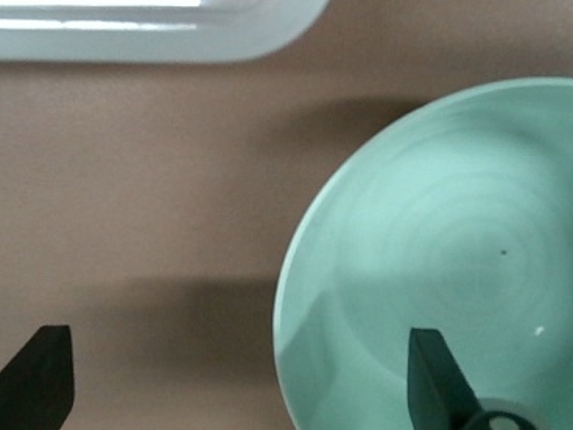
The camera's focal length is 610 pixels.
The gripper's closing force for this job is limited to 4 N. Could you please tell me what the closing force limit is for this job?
The closing force limit is 4 N.
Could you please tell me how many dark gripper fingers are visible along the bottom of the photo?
There are two dark gripper fingers visible.
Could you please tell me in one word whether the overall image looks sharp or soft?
Soft
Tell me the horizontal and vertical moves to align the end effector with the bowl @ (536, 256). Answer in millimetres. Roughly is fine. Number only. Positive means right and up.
[+89, +25]
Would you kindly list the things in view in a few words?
Green bowl, white tray-like object, dark gripper fingers, brown surface
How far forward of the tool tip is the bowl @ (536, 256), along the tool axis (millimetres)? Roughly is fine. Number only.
21
